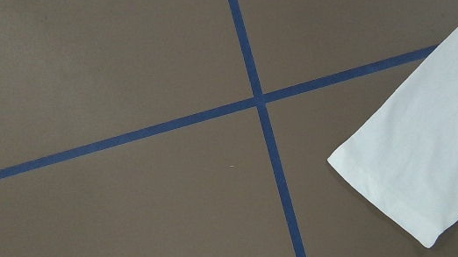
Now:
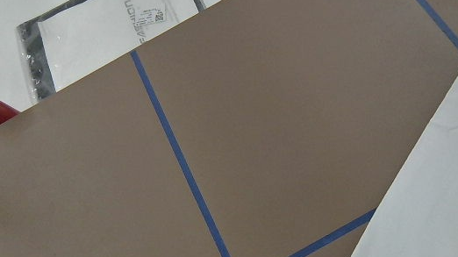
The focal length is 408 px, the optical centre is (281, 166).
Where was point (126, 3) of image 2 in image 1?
out of view
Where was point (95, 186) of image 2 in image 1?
out of view
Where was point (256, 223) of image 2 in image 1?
[293, 31]
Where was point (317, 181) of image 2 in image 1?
out of view
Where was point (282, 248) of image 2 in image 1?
[318, 66]
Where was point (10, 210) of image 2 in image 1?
out of view
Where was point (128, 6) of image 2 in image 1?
out of view
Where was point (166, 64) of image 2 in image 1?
out of view
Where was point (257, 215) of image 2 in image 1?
[296, 22]
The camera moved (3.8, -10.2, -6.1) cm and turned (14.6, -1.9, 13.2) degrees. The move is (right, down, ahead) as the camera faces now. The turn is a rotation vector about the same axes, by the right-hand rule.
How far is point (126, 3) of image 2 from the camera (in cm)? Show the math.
In image 1: out of view, so can't triangulate
Depth by eye ~ 79.3 cm
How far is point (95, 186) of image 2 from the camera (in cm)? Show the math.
In image 1: out of view, so can't triangulate
Depth by eye ~ 56.8 cm
